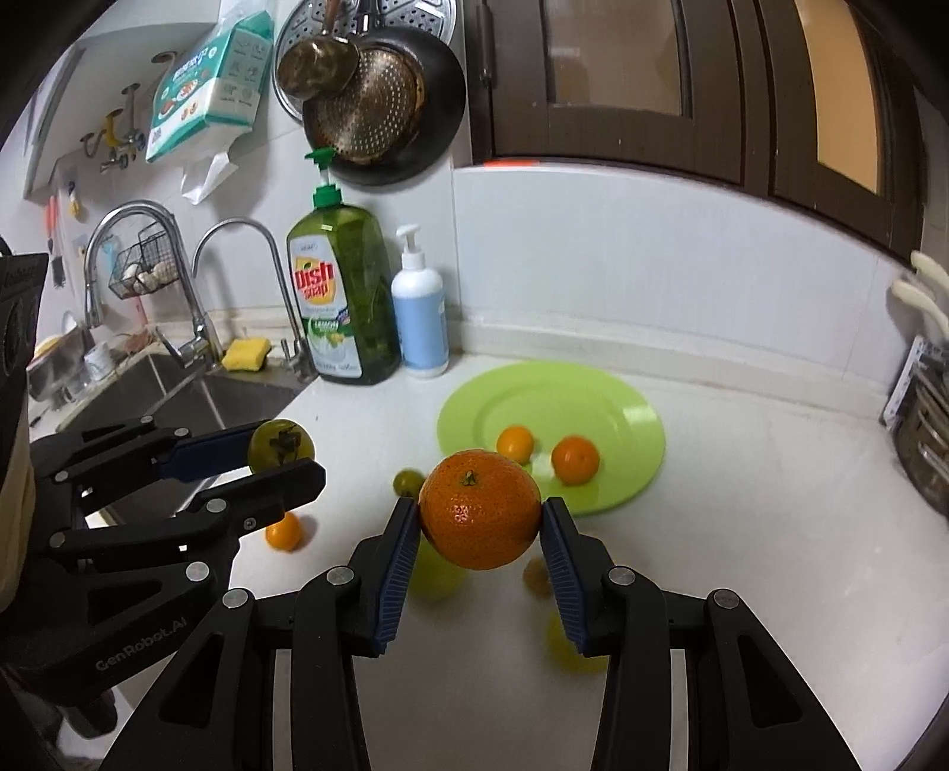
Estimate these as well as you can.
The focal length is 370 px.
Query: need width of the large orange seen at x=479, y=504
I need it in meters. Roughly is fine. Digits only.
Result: 0.04
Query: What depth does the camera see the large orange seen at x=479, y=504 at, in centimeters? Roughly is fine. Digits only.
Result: 11
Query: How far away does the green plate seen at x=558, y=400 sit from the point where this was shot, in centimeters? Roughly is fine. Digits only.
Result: 40
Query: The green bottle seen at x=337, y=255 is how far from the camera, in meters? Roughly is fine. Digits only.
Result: 0.35
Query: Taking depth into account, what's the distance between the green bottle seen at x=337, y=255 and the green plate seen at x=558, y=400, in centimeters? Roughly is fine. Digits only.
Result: 29
